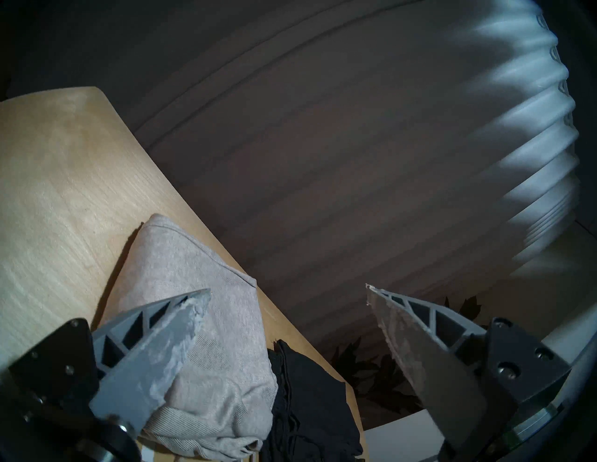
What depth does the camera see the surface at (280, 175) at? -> approx. 935 mm
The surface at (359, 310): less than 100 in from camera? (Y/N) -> Y
